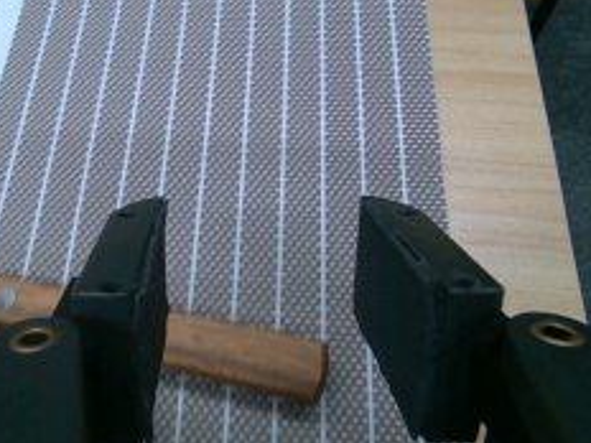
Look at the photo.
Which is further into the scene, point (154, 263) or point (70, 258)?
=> point (70, 258)
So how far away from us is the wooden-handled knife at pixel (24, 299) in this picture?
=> 0.148 meters
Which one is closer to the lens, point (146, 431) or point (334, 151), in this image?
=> point (146, 431)
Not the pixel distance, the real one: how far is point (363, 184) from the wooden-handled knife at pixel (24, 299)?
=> 0.108 meters
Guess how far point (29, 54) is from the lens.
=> 0.189 meters
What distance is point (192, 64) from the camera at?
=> 0.194 meters
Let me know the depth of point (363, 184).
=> 0.181 meters
